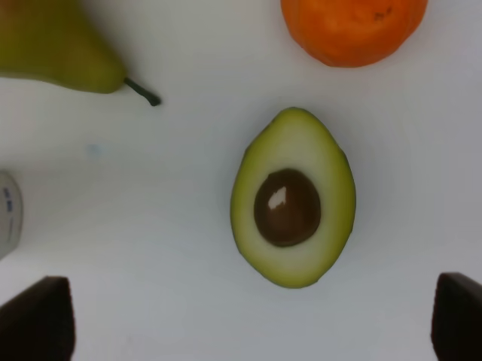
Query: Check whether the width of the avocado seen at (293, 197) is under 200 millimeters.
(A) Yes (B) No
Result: (A) Yes
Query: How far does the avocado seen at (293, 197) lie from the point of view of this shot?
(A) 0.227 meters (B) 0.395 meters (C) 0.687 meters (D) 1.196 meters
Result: (A) 0.227 meters
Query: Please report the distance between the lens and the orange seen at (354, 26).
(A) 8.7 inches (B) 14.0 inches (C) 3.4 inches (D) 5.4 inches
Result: (A) 8.7 inches
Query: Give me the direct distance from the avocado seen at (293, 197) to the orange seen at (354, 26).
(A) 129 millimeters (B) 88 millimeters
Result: (B) 88 millimeters
